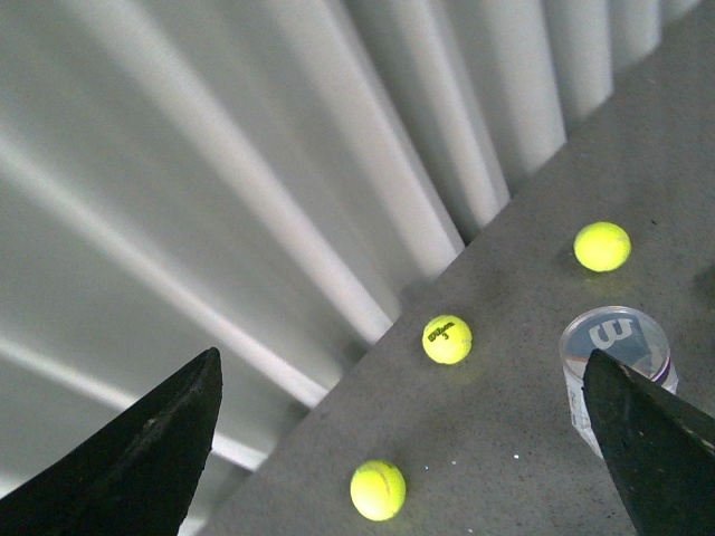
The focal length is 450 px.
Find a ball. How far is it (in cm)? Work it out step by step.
Pixel: (448, 334)
Endpoints: (422, 339), (472, 339)
Size in pixels = 472 − 422 = 50 px
Actual size ≈ 6.9 cm
Depth = focal length × actual size / size in pixels = 450 × 6.9 / 50 = 62.1 cm
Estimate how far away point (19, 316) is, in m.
0.429
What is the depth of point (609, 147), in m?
0.763
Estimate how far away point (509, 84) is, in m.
0.691
